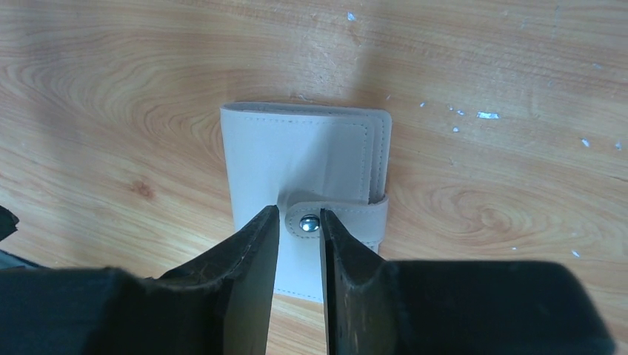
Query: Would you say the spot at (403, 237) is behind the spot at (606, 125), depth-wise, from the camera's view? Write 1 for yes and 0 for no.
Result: 1
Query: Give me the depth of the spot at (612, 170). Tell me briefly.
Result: 12.7 cm, roughly.
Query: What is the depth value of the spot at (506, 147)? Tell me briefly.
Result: Depth: 13.5 cm.
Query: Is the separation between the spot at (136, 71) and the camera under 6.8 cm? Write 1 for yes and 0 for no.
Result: 0
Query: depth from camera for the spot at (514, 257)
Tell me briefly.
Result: It's roughly 15.4 cm from the lens.
